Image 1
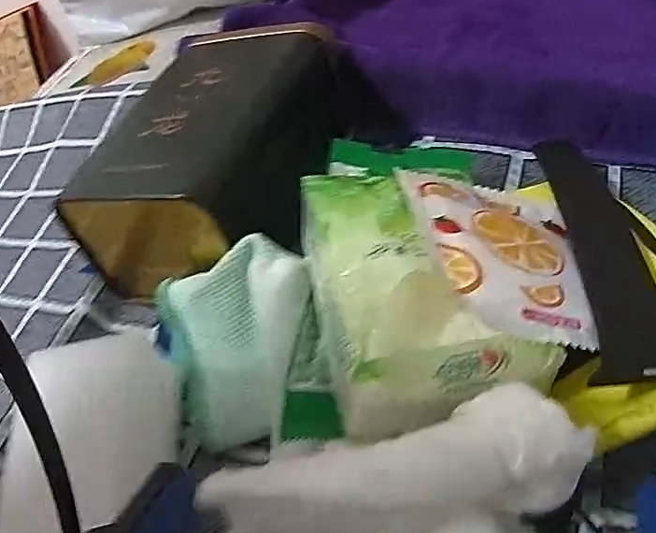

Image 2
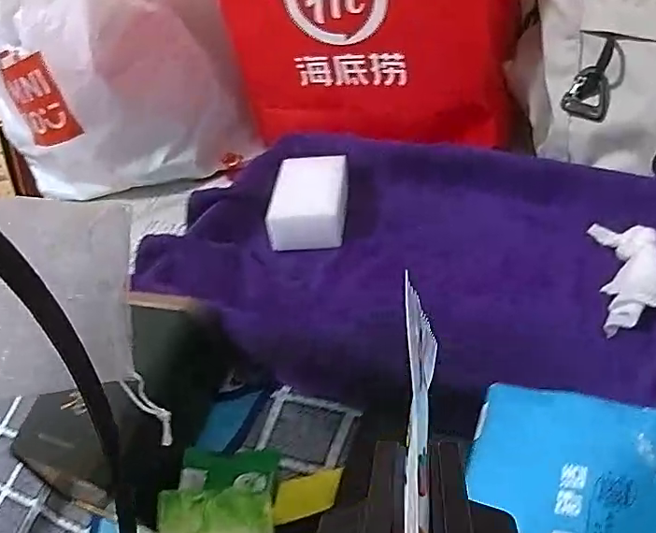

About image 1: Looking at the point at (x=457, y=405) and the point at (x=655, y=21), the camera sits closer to the point at (x=457, y=405).
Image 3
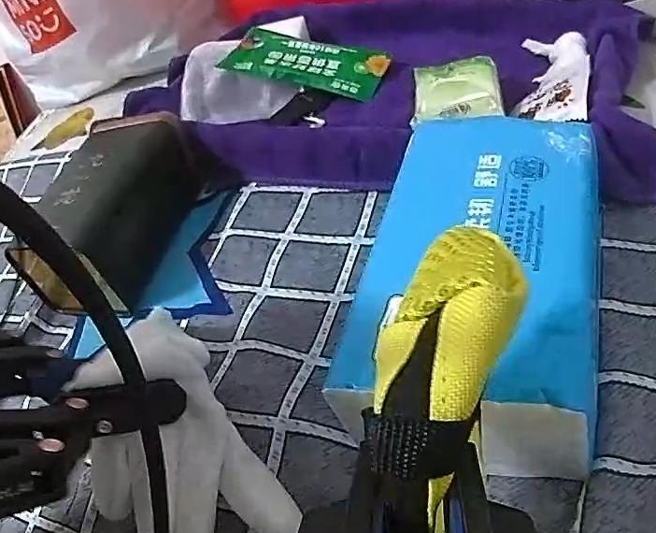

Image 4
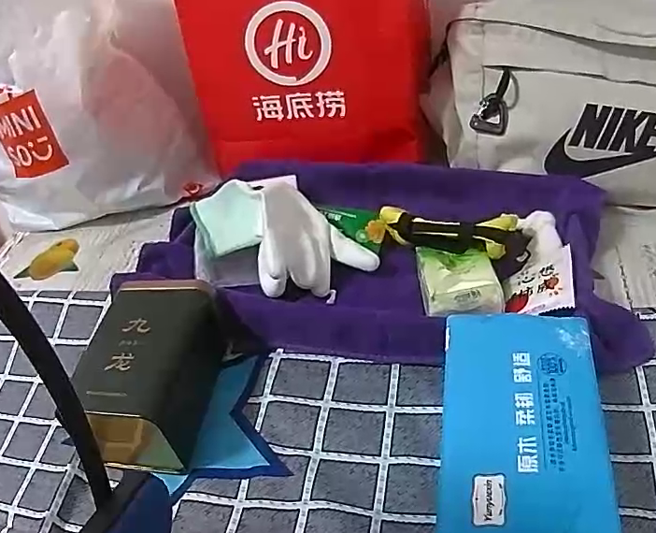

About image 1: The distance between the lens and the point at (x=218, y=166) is 189 mm.
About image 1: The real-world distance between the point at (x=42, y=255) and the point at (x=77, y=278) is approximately 44 mm.
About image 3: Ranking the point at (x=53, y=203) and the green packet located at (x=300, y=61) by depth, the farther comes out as the green packet located at (x=300, y=61).
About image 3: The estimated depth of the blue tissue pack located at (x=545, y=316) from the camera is 178 mm.
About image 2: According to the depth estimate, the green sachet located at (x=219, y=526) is 230 mm from the camera.
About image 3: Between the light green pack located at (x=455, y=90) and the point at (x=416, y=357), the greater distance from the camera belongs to the light green pack located at (x=455, y=90).
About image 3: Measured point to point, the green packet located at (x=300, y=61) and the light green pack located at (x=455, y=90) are 144 mm apart.
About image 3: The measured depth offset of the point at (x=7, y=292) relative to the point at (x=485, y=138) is 141 mm.
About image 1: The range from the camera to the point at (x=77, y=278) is 261 mm.
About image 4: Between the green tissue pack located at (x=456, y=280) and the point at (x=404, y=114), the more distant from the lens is the point at (x=404, y=114).
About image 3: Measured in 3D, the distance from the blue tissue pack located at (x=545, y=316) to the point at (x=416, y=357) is 90 mm.
